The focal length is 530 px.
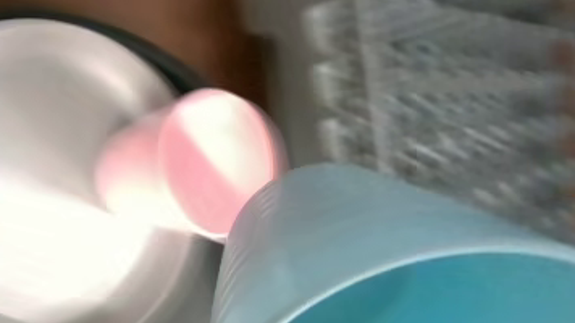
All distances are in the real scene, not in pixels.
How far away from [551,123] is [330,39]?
47.8 cm

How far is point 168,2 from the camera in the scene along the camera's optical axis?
368 millimetres

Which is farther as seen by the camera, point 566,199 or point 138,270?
point 566,199

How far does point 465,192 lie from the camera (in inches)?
24.62

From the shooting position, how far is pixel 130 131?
286 mm

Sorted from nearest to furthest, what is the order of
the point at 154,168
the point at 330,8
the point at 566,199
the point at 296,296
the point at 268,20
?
the point at 296,296, the point at 154,168, the point at 330,8, the point at 268,20, the point at 566,199

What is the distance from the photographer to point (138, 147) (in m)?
0.261

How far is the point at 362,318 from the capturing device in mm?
156

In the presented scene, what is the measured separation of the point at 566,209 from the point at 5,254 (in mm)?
695

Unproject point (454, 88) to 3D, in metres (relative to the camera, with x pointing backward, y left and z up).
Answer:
(-0.629, -0.185, 0.083)

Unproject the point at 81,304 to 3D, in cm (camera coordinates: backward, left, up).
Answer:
(-29.1, 12.1, -8.4)

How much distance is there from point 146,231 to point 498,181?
49.6 cm

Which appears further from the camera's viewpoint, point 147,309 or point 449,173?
point 449,173

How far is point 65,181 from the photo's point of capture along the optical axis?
0.959 ft

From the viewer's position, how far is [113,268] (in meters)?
0.310

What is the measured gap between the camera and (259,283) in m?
0.094

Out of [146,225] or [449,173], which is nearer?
[146,225]

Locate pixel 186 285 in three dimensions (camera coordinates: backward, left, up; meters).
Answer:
(-0.351, 0.070, -0.085)

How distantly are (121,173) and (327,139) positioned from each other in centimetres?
15.8

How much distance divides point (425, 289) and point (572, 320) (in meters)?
0.037

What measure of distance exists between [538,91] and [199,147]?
24.07 inches

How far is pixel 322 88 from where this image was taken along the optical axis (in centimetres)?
38.3

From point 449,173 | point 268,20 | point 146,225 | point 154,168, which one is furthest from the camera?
point 449,173
